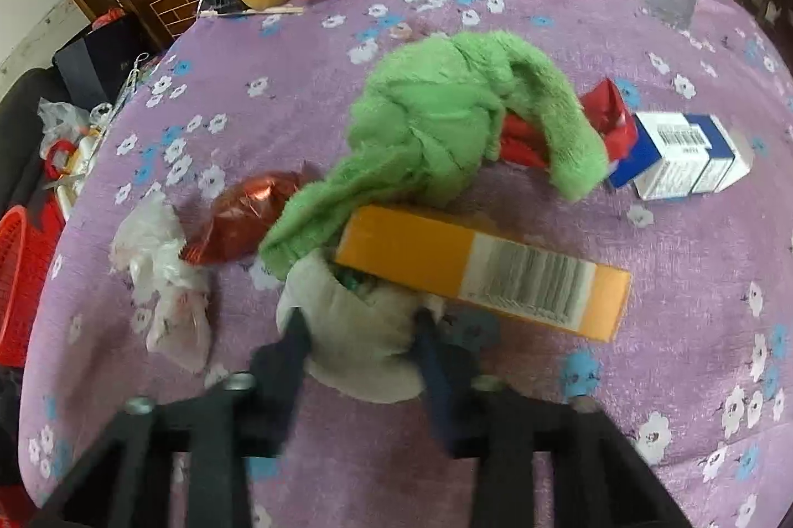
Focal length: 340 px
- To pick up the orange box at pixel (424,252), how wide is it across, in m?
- 0.024 m
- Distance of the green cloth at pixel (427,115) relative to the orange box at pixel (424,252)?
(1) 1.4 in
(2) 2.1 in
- 2
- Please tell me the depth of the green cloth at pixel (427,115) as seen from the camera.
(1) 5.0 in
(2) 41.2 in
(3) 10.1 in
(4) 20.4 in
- 1
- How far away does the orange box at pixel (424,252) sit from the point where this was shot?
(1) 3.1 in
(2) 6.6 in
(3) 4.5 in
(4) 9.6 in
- 3
